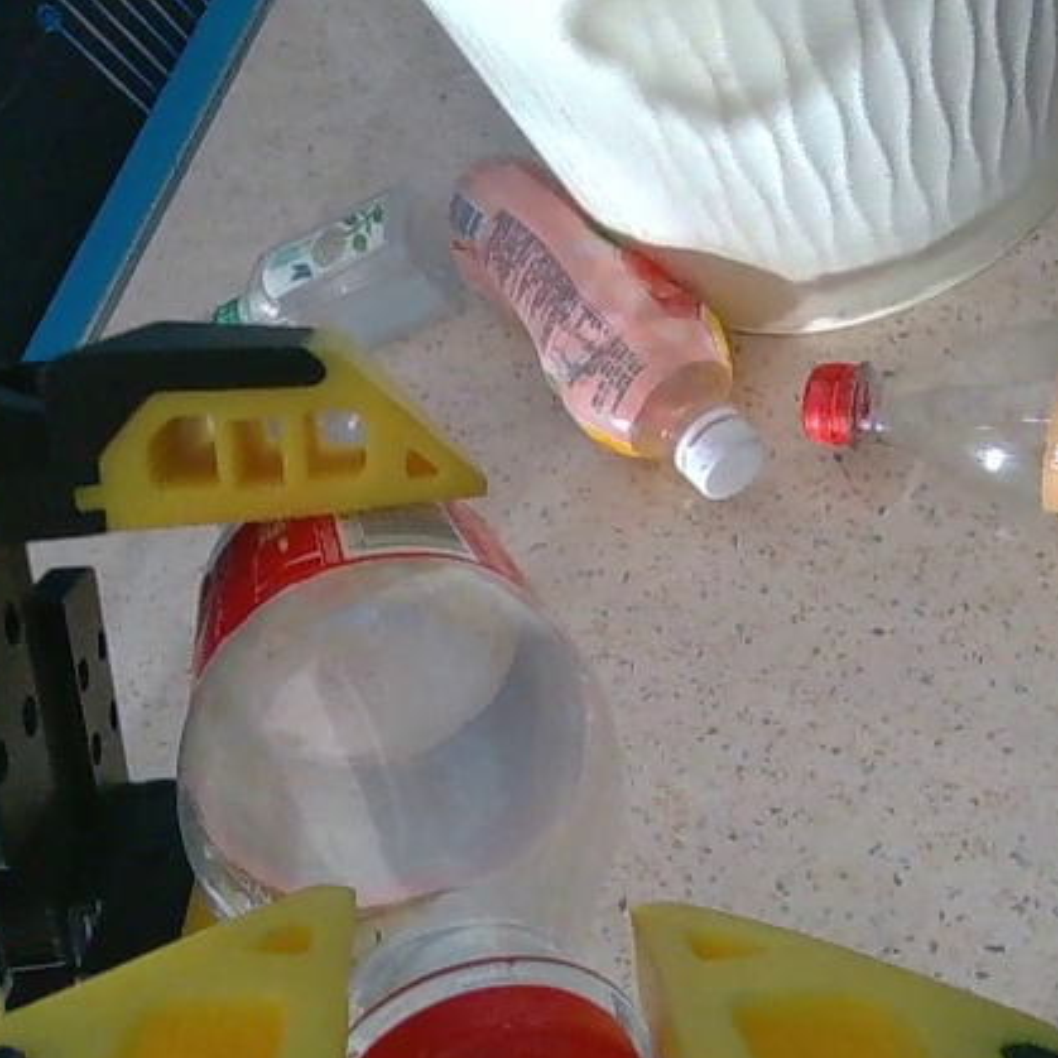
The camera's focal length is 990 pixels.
Work out the camera-relative left/right, up/down and forward/back move that takes the red label seen at [268, 556] to the spot where the pink bottle seen at [632, 349] is. Measure in m.
Answer: Right: 0.086 m; up: 0.082 m; forward: 0.226 m
Imagine the robot picked up the red label and placed it at the red cap seen at [834, 385]. Would it have moved the object closer to the camera or farther from the camera?
Answer: Farther
which way must the red cap seen at [834, 385] travel sideways to end up centred in the photo?
Answer: Left
Would you say the pink bottle is narrower than 0.1 m? Yes or no?
Answer: Yes
Which way, up or down in the image, would the red label have to slide to end up at the red cap seen at [834, 385]?
Answer: Up
